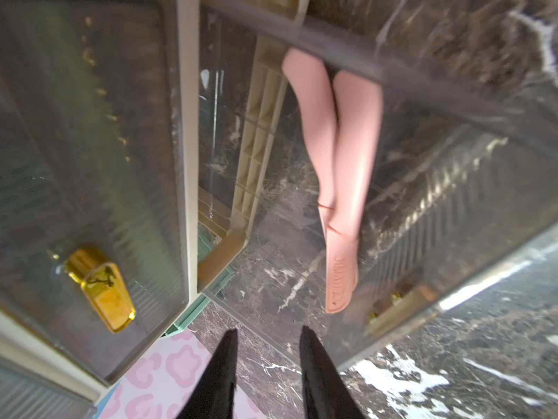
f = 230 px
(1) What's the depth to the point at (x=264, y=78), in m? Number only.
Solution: 0.147
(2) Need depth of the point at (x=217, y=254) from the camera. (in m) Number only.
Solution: 0.207
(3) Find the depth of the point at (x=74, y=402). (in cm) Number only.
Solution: 11.7
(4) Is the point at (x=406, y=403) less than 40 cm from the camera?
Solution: yes
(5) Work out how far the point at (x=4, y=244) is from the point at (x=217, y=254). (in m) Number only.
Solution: 0.149
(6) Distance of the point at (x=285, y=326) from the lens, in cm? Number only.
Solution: 30.9
